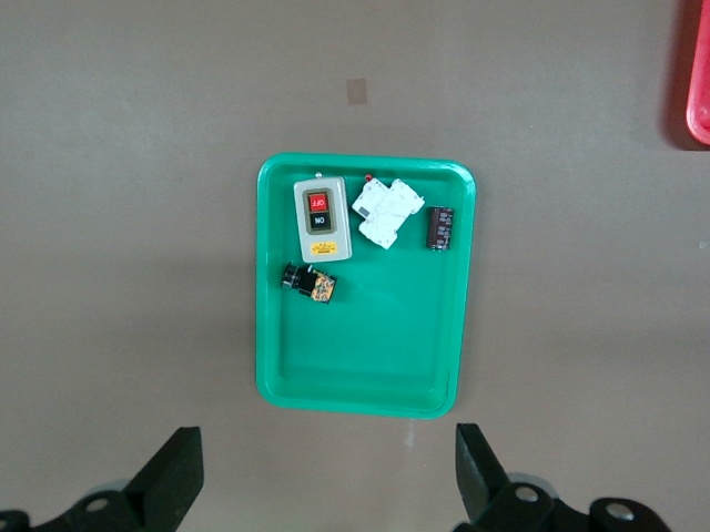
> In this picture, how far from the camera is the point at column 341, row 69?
0.515 meters
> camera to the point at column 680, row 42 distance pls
0.482 meters
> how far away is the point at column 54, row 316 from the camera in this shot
0.606 meters
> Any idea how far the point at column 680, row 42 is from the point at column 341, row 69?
0.386 meters
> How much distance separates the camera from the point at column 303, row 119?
0.529 meters
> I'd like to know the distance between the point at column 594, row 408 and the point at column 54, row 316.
0.759 meters
